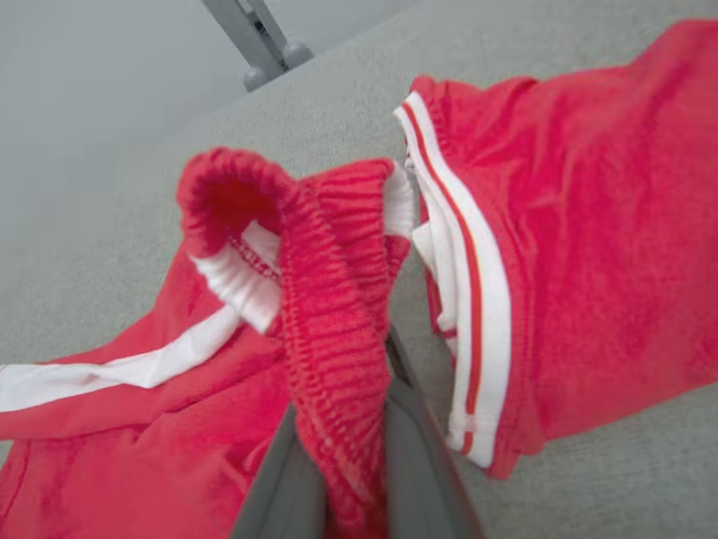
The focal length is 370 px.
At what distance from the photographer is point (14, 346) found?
30.5 centimetres

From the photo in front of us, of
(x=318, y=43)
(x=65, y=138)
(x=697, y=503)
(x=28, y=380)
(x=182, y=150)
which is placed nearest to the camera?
(x=697, y=503)

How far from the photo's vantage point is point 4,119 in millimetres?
601

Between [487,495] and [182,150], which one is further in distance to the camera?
[182,150]

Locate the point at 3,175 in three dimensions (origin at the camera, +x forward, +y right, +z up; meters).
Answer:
(0.695, -0.691, 0.184)

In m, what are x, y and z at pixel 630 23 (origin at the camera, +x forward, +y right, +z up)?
(0.195, 0.140, 0.127)

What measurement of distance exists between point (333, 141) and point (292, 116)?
58 mm

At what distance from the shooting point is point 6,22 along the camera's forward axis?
48.5 centimetres

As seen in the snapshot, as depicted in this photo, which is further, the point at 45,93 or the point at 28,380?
the point at 45,93

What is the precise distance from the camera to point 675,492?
11.1 centimetres

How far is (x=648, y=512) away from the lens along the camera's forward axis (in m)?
0.11

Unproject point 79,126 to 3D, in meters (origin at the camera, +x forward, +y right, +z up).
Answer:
(0.631, -0.479, 0.245)

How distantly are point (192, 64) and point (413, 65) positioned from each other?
1.521ft

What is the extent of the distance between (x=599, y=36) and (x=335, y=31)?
1.453ft

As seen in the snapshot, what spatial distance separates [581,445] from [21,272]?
0.50 m

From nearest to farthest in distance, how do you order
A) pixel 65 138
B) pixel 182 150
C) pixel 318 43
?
1. pixel 182 150
2. pixel 318 43
3. pixel 65 138

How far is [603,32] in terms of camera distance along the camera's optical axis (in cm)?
19.9

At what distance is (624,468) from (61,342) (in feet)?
1.17

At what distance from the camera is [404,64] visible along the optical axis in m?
0.25

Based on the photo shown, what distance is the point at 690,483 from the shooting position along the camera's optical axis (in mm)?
111

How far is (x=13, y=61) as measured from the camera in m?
0.53

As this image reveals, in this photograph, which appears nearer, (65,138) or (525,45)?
(525,45)

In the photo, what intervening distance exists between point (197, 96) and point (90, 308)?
1.504 feet
